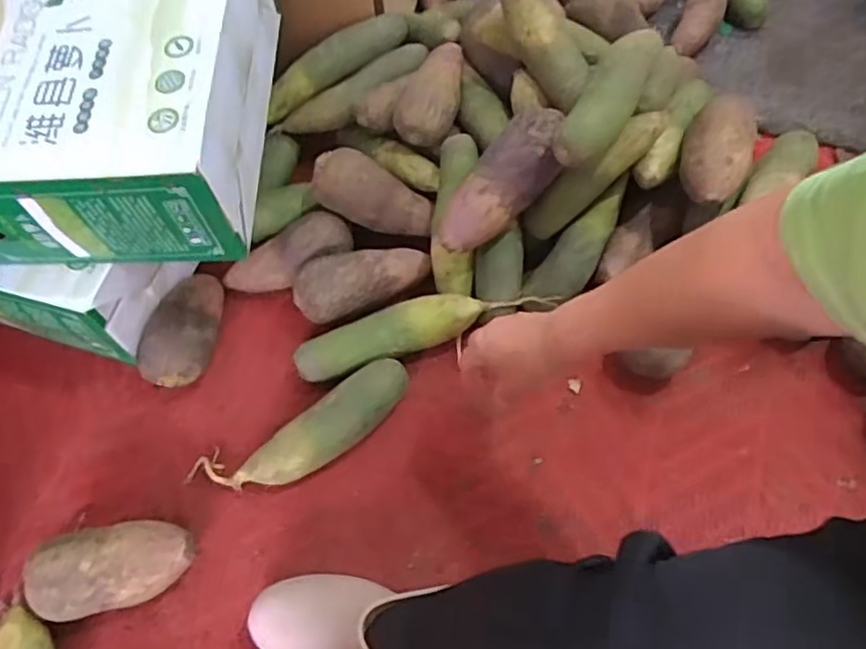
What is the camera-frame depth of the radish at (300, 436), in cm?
69.0
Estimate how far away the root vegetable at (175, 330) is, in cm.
75.6
